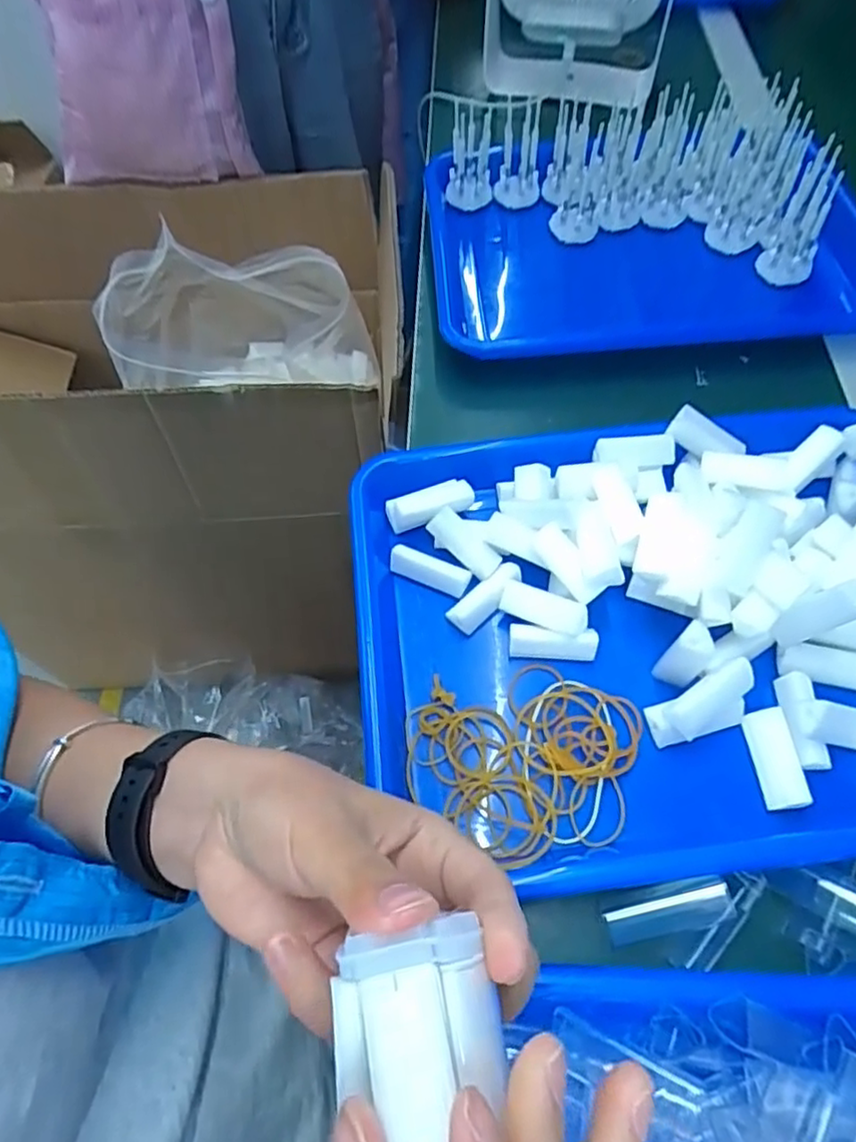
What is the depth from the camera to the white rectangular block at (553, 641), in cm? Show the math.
Opposite edges: (509, 640), (598, 647)
Real span across the view: about 4.8 cm
Span in the image = sqrt((598 - 509)^2 + (647 - 640)^2) = 89 px
Focal length: about 650 px
Distance from the camera = focal length * real span / span in the image = 650 * 4.8 / 89 = 35.1 cm
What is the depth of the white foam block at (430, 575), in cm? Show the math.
Opposite edges: (390, 554), (468, 587)
Real span across the view: about 4.8 cm
Span in the image = sqrt((468 - 390)^2 + (587 - 554)^2) = 85 px
Distance from the camera = focal length * real span / span in the image = 650 * 4.8 / 85 = 36.7 cm
